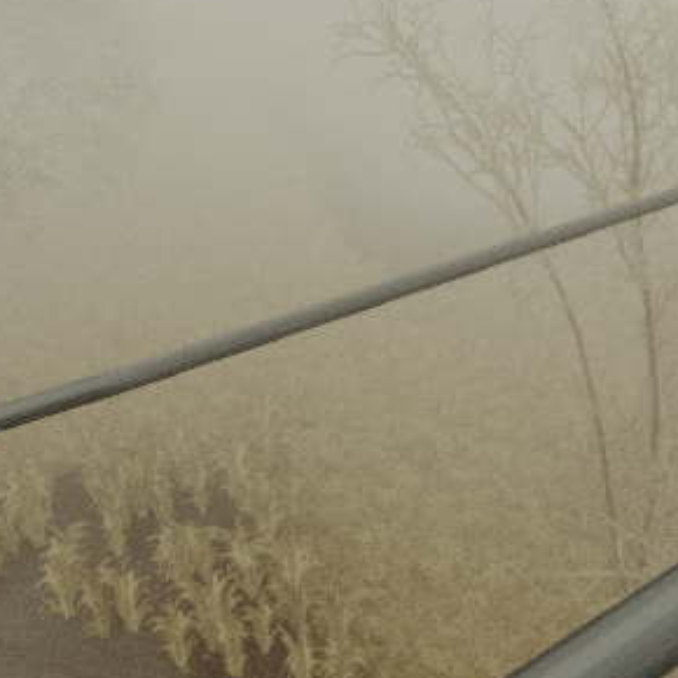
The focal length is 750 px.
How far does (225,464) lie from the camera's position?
16.0 m

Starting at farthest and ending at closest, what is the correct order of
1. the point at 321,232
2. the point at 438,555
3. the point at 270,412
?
the point at 321,232 → the point at 270,412 → the point at 438,555

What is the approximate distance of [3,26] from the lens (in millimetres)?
22969

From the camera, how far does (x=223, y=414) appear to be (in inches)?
748

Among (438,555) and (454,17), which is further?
(454,17)

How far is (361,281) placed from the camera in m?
24.0

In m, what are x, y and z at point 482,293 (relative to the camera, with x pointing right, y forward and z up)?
(4.34, 23.66, 1.57)

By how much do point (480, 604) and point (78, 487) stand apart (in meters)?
9.01

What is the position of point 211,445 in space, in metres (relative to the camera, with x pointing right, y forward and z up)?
(-3.07, 18.29, -2.36)

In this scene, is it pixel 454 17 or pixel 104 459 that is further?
pixel 454 17

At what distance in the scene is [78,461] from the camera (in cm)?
1647

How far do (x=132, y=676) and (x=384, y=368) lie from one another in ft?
31.9

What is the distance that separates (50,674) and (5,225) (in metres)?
20.7

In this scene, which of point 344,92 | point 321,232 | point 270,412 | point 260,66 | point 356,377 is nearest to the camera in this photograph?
point 270,412

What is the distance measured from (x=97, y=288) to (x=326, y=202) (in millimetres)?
10382

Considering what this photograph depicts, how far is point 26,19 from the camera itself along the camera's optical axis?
2318cm

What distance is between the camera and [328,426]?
1836 cm

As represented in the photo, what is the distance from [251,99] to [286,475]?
1277 inches

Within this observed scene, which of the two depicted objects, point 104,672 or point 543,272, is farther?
point 543,272

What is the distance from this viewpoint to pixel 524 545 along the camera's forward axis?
621 inches

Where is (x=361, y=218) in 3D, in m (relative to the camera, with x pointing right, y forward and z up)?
(0.82, 29.10, 4.83)
